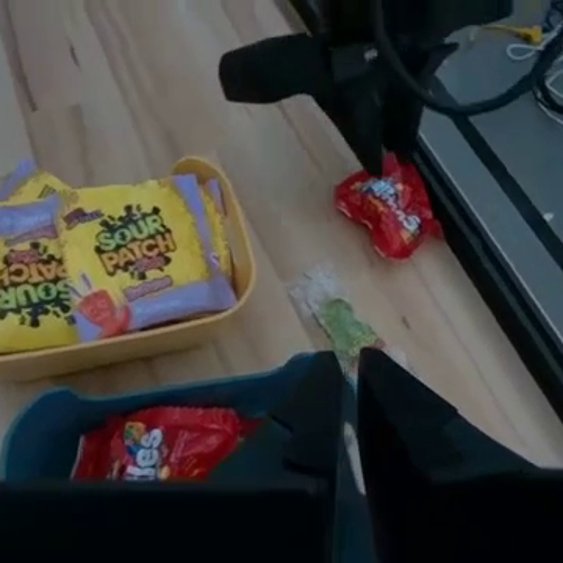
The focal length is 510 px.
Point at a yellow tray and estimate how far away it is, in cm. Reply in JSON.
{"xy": [22, 366], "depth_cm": 23.5}
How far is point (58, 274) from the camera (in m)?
0.24
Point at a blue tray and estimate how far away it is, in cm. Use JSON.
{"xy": [60, 415], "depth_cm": 22.7}
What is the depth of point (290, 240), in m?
0.34
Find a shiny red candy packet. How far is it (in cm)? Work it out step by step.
Location: (383, 202)
Edges: (366, 173), (416, 248)
Size in the image = sqrt((416 - 366)^2 + (248 - 173)^2) = 90 px
Real size: about 6.2 cm
Distance from the camera = focal length * real size / size in the image = 510 * 6.2 / 90 = 35.1 cm
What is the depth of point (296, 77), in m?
0.27
